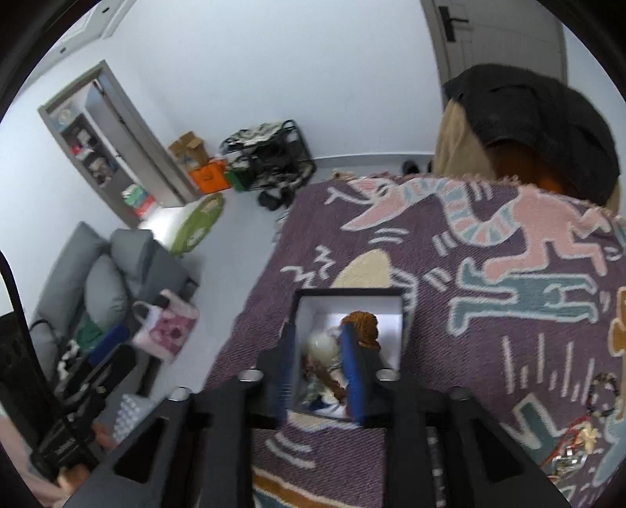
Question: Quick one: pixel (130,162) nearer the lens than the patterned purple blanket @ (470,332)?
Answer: No.

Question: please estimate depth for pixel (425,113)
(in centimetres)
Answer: 116.6 cm from the camera.

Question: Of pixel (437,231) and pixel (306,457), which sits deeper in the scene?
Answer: Pixel (437,231) is the farther one.

